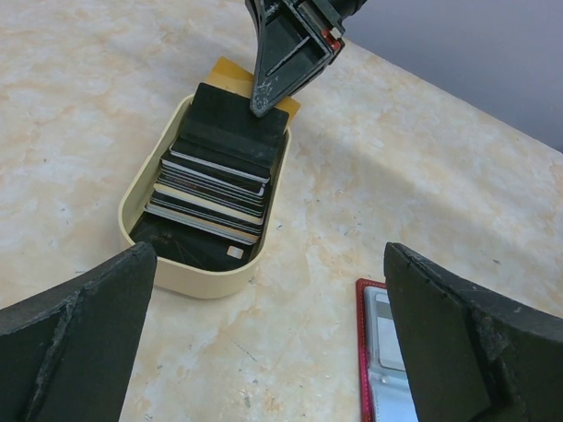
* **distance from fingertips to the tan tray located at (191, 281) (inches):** 5
